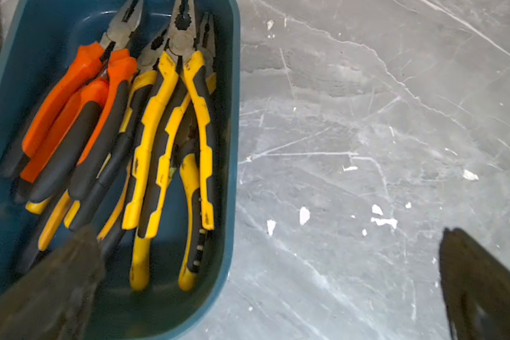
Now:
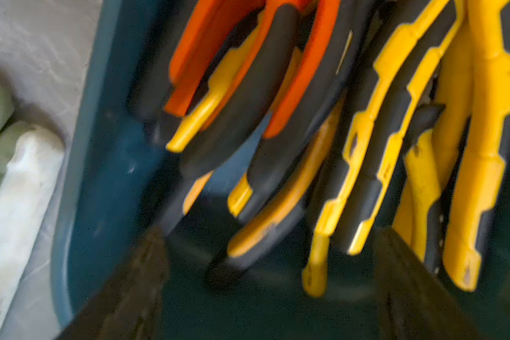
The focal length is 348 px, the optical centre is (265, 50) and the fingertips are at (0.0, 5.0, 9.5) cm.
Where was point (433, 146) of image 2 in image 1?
[194, 162]
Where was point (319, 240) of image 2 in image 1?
[137, 245]
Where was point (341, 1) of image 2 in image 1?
[118, 93]
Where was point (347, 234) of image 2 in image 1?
[144, 223]
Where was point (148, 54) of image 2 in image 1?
[9, 143]
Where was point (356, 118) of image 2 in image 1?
[136, 150]
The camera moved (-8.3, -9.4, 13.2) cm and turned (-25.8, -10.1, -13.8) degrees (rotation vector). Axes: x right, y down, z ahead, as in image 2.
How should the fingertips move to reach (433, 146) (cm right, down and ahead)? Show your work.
In image 1: (194, 162)
Lens distortion: small
Corrected for the turn = (194, 162) rotated by (25.8, 10.1, 13.8) degrees = (253, -10)
Disparity in x = 253 - 433 = -180 px
Pixels from centre = 253 - 265 = -12 px
Depth = (focal length * move right - pixels from centre * move ahead) / disparity = (348 * (-8.3) - (-12) * 13.2) / (-180) = (-2888.4 - (-158.4)) / (-180) = -2730 / (-180) = 15.2 cm
Right of the camera ~ 7.3 cm
Down from the camera ~ 4.0 cm
From the fingertips = (right, down, depth) - fingertips = (7.3, 4.0, 15.2) - (0.0, 5.0, 9.5) = (7.3, -1.0, 5.7) cm
Between the fingers? no
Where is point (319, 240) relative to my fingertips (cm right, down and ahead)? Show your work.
In image 1: (137, 245)
Lens distortion: small
Corrected for the turn = (137, 245) rotated by (25.8, 10.1, 13.8) degrees = (195, 45)
Disparity in y = 45 - 240 = -195 px
Pixels from centre = 45 - 50 = -5 px
Depth = (focal length * move down - pixels from centre * move ahead) / disparity = (348 * (-9.4) - (-5) * 13.2) / (-195) = (-3271.2 - (-66)) / (-195) = -3205.2 / (-195) = 16.4 cm
Right of the camera ~ 2.6 cm
Down from the camera ~ 8.4 cm
From the fingertips = (right, down, depth) - fingertips = (2.6, 8.4, 16.4) - (0.0, 5.0, 9.5) = (2.6, 3.4, 6.9) cm
Between the fingers? no
